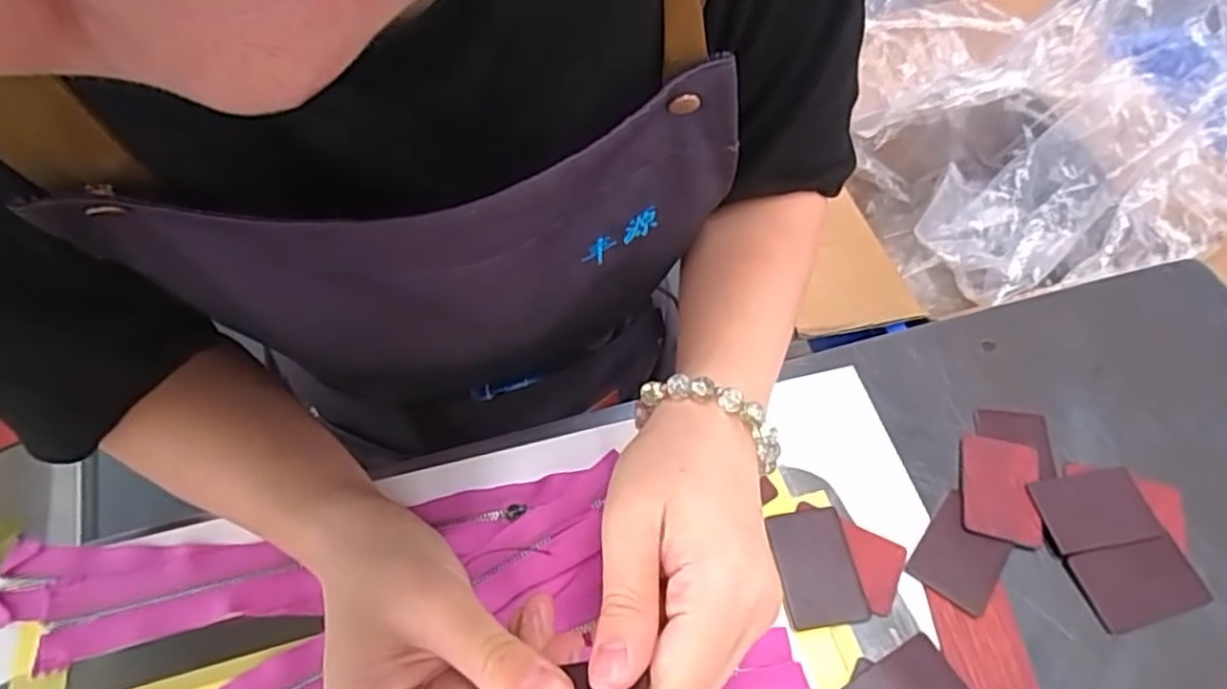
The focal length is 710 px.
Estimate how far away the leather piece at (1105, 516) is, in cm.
33.4
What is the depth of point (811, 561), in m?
0.324
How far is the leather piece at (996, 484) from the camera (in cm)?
34.2
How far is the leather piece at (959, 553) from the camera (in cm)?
32.7
